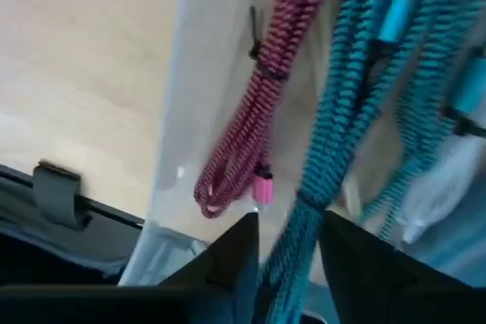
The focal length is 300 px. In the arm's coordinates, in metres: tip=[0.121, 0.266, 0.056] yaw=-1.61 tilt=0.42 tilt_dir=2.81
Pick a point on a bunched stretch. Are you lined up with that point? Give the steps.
Bunched stretch: at (303, 211)
Going straight down, the gripper lands at: (287, 223)
Gap right in the image: about 0.006 m
Gap up in the image: about 0.006 m
Image right, in the arm's axes = (cos(yaw), sin(yaw)) = (cos(-1.61), sin(-1.61)) = (-0.039, -0.999)
Image up, in the arm's axes = (-sin(yaw), cos(yaw)) = (0.999, -0.039)
Move = gap right * image right + gap up * image up = 0.006 * (-0.039, -0.999) + 0.006 * (0.999, -0.039) = (0.006, -0.006) m
Goal = tip + move = (0.121, 0.266) + (0.006, -0.006) = (0.127, 0.260) m
Length of the move = sqrt(0.006^2 + (-0.006)^2) = 0.008 m
Lined up (within 0.02 m)? 0.008 < 0.02, so yes
